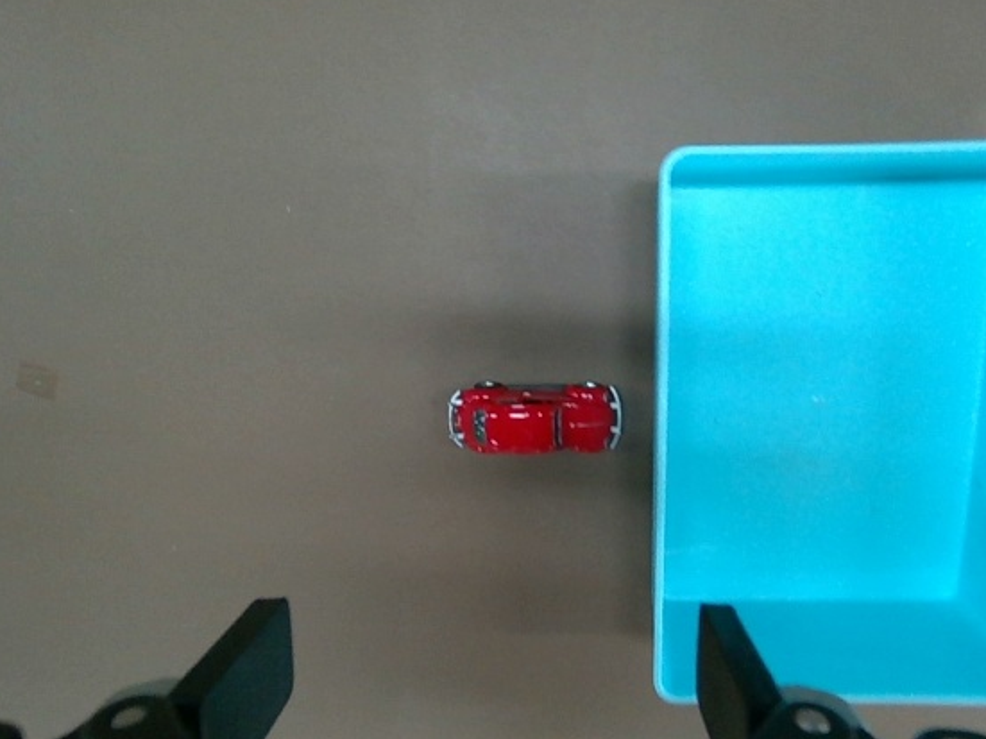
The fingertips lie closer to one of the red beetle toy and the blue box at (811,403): the red beetle toy.
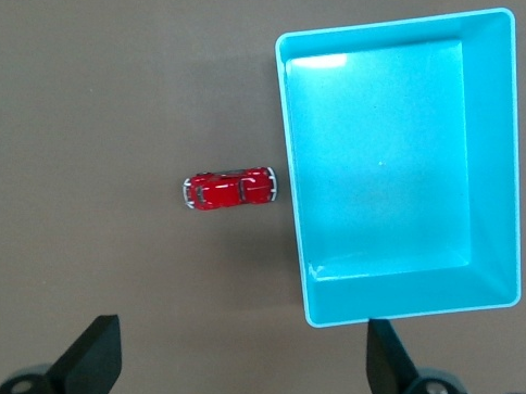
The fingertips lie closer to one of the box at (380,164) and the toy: the toy.
